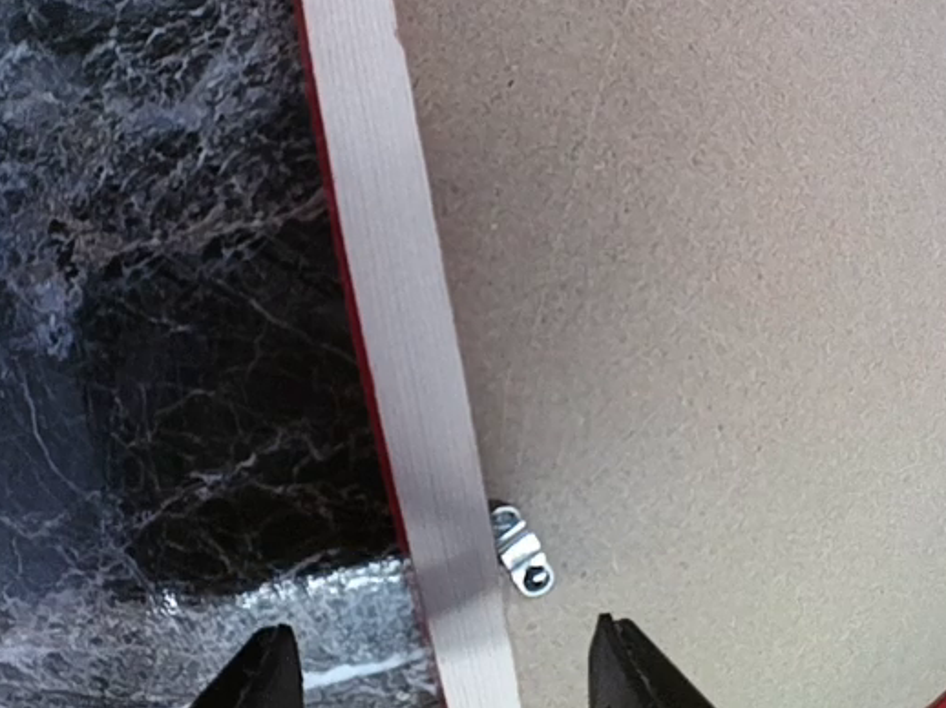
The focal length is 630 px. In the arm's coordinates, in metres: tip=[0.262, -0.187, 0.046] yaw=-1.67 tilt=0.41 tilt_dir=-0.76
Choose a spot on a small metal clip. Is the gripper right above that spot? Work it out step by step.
Small metal clip: at (517, 548)
Where the gripper would land: (410, 580)
Error right in the picture ≈ 0.023 m
Error up in the picture ≈ 0.003 m
Picture right, in the arm's axes = (cos(yaw), sin(yaw)) = (cos(-1.67), sin(-1.67)) = (-0.099, -0.995)
Picture up, in the arm's axes = (-sin(yaw), cos(yaw)) = (0.995, -0.099)
Move = error right · picture right + error up · picture up = 0.023 · (-0.099, -0.995) + 0.003 · (0.995, -0.099) = (0.001, -0.023) m
New position = tip + move = (0.262, -0.187) + (0.001, -0.023) = (0.263, -0.210) m
Distance to move = √(0.001² + (-0.023)²) = 0.023 m
Lined up (within 0.02 m)? 0.023 ≥ 0.02, so no
